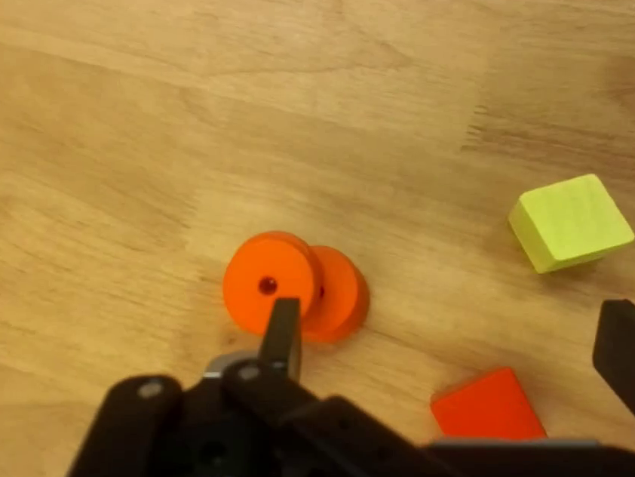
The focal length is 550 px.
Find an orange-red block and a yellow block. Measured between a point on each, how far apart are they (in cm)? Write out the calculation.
Orange-red block: pixel (483, 410), depth: about 19.6 cm
Yellow block: pixel (571, 227), depth: about 19.8 cm
Gap across the image: about 7.2 cm
Depth gap = 19.8 - 19.6 = 0.2 cm
Straight-line distance = sqrt(gap across the image^2 + depth gap^2) = sqrt(7.2^2 + 0.2^2) = 7.2 cm
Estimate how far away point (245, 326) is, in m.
0.203
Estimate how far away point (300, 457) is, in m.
0.092
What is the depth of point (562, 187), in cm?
20.1
